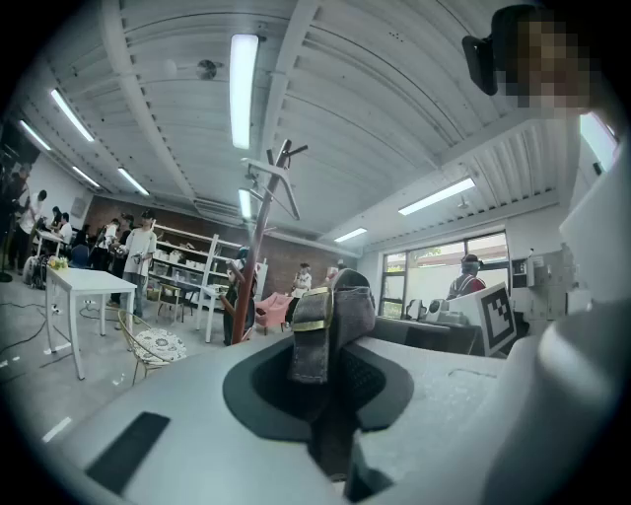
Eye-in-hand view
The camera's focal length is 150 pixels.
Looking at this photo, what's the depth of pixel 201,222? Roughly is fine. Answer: roughly 3.8 m
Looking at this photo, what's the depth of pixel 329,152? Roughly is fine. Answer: roughly 1.8 m
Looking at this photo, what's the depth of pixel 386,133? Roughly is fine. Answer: roughly 1.3 m
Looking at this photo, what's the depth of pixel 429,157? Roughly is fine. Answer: roughly 1.4 m
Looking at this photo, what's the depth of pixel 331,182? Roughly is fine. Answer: roughly 2.5 m
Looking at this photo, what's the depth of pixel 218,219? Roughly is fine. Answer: roughly 4.0 m
